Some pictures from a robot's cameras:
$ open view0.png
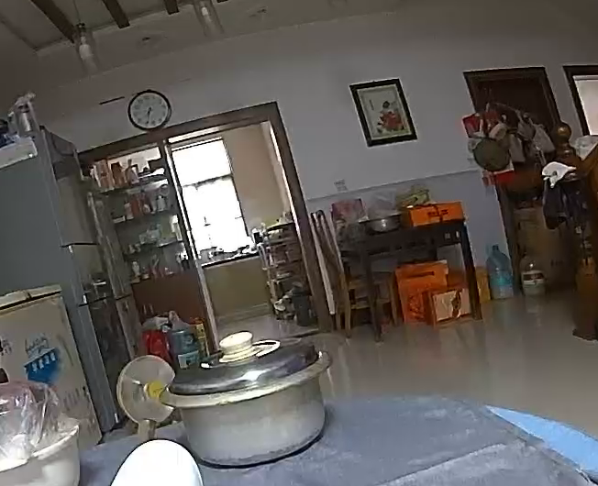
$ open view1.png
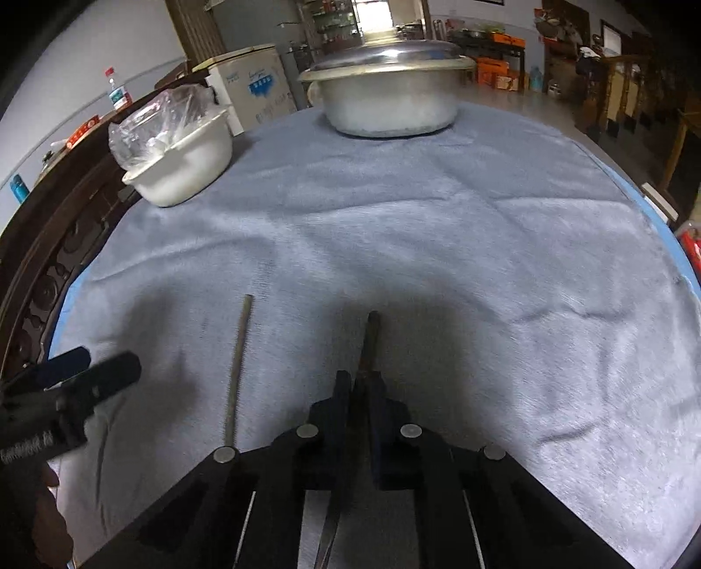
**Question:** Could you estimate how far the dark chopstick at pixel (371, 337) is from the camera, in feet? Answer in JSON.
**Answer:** {"result_ft": 0.5}

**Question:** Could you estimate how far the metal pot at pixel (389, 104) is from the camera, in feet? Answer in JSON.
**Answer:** {"result_ft": 0.7}

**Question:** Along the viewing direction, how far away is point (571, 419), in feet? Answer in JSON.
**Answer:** {"result_ft": 0.3}

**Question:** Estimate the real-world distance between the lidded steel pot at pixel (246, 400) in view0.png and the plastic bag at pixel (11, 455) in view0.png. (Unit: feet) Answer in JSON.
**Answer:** {"result_ft": 0.9}

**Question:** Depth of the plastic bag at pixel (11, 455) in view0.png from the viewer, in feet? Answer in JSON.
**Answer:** {"result_ft": 1.7}

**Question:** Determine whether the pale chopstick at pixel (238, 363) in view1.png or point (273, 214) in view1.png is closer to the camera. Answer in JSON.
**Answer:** {"result": "pale chopstick at pixel (238, 363) in view1.png"}

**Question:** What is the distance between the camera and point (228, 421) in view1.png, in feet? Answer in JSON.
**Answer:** {"result_ft": 0.4}

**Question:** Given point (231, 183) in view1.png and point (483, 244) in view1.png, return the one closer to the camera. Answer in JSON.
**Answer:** {"result": "point (483, 244) in view1.png"}

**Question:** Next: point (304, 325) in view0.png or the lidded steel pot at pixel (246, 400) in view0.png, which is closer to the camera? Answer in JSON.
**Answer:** {"result": "lidded steel pot at pixel (246, 400) in view0.png"}

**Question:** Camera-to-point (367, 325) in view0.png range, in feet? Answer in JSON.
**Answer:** {"result_ft": 15.4}

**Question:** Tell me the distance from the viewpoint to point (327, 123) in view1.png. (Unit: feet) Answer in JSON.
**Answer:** {"result_ft": 1.1}

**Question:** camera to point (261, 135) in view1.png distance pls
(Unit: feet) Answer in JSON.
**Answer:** {"result_ft": 1.2}

